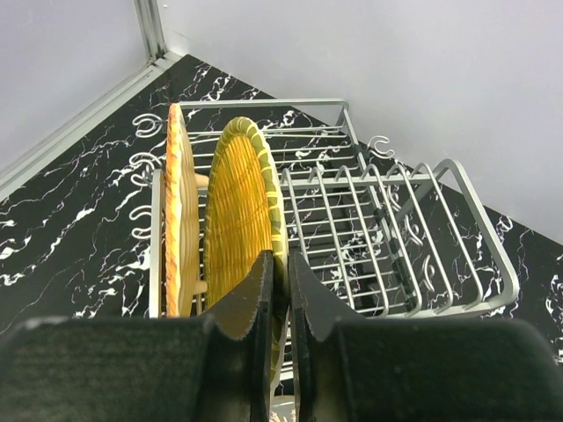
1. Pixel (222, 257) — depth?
26.0 cm
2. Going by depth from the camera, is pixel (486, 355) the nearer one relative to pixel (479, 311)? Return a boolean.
true
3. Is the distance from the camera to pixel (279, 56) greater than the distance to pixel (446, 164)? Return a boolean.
true
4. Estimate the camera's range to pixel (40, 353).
3.2 cm
